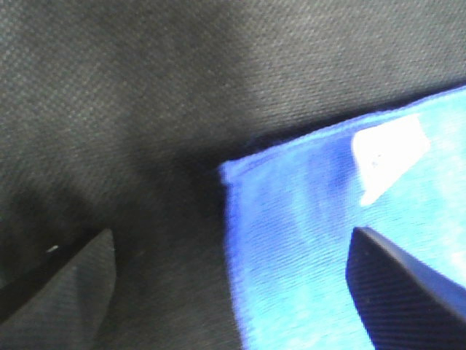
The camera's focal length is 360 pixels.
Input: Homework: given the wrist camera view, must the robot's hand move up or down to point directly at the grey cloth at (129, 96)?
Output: Up
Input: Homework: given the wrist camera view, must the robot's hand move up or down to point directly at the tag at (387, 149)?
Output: Up
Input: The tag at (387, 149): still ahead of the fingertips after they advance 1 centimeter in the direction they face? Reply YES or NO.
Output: YES
